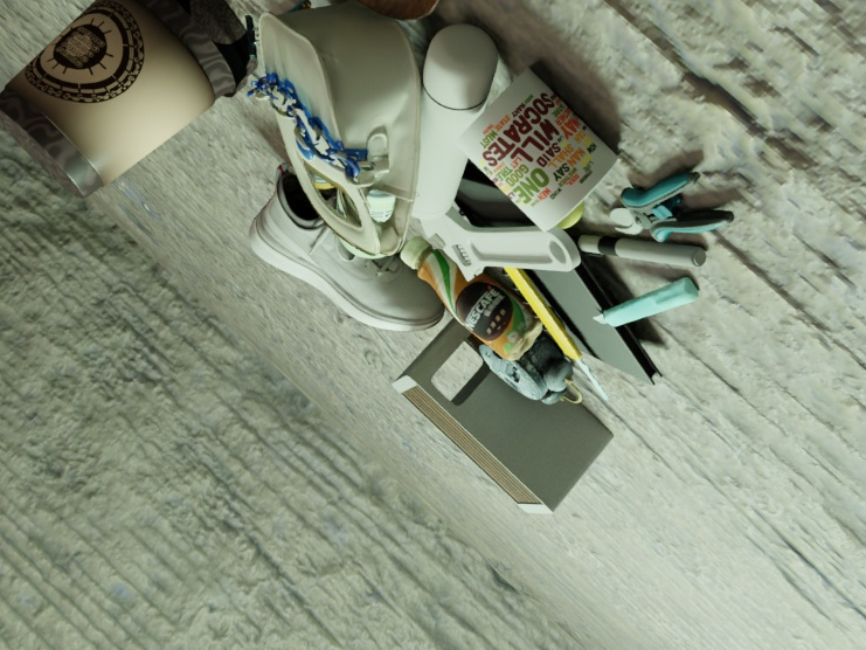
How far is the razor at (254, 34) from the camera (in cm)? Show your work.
Edges: (248, 53), (308, 0)
Physical size across the view ≈ 7.4 cm
Size in pixels = sqrt((308 - 248)^2 + (53 - 0)^2) = 80 px
Focal length ≈ 1070 px
Distance = focal length * physical size / size in pixels = 1070 * 7.4 / 80 = 99.0 cm
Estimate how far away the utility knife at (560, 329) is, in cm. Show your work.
Edges: (512, 268), (609, 402)
Physical size across the view ≈ 15.5 cm
Size in pixels = sqrt((609 - 512)^2 + (402 - 268)^2) = 165 px
Distance = focal length * physical size / size in pixels = 1070 * 15.5 / 165 = 100.5 cm
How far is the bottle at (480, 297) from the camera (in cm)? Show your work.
Edges: (404, 244), (533, 346)
Physical size across the view ≈ 17.1 cm
Size in pixels = sqrt((533 - 404)^2 + (346 - 244)^2) = 164 px
Distance = focal length * physical size / size in pixels = 1070 * 17.1 / 164 = 111.6 cm
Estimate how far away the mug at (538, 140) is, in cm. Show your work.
Edges: (487, 104), (583, 201)
Physical size across the view ≈ 9.8 cm
Size in pixels = sqrt((583 - 487)^2 + (201 - 104)^2) = 136 px
Distance = focal length * physical size / size in pixels = 1070 * 9.8 / 136 = 77.1 cm
